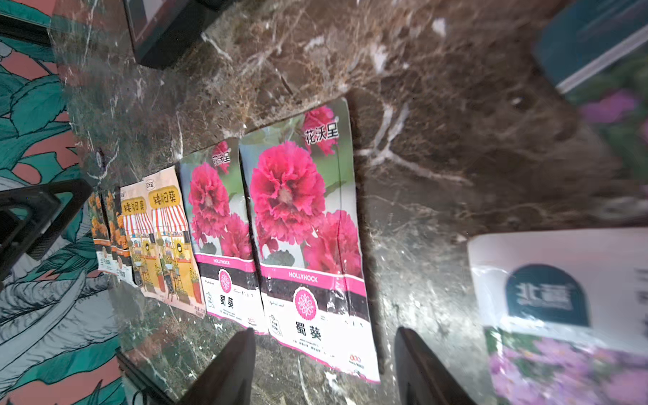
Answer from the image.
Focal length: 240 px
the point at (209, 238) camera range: 0.258 meters
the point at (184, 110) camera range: 0.254 meters
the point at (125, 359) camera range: 0.559 meters
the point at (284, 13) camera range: 0.165 meters
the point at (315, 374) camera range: 0.198 meters
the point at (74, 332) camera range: 0.553 meters
